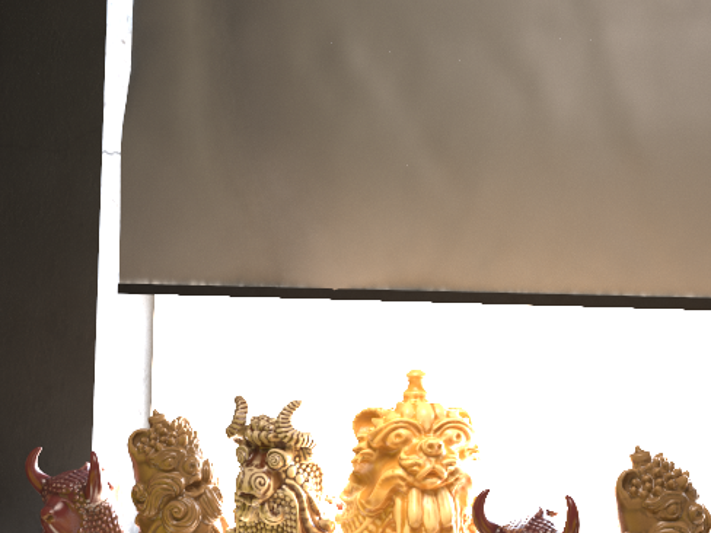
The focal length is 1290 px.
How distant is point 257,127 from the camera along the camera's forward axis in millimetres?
3445

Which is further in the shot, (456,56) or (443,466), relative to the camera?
(456,56)

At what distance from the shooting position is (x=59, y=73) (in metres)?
3.76

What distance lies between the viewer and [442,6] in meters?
3.24

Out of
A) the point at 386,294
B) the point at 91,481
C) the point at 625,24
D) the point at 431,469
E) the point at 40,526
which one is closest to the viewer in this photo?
the point at 431,469

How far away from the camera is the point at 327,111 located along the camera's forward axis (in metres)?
3.34

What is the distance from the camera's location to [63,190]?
3.75 metres

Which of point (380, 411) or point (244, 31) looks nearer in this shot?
point (380, 411)

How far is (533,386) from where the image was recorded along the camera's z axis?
341 centimetres

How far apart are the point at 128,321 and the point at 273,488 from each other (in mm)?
1278

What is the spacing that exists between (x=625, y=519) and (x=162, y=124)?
1.82m

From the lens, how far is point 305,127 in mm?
3361

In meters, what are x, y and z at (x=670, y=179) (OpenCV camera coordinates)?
(0.73, -0.20, 2.97)

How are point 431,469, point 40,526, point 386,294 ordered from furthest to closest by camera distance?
point 40,526 → point 386,294 → point 431,469

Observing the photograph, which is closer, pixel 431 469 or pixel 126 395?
pixel 431 469

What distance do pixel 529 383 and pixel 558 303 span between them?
390 mm

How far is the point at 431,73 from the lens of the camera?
3240 millimetres

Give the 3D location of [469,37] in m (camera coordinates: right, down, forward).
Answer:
(0.29, -0.58, 3.21)

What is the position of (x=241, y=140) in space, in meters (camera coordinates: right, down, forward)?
(-0.31, -0.34, 3.50)

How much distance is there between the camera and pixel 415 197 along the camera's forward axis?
3.25 m

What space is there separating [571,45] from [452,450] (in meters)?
1.11

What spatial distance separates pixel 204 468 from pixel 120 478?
1.05m

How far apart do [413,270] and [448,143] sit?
33 centimetres
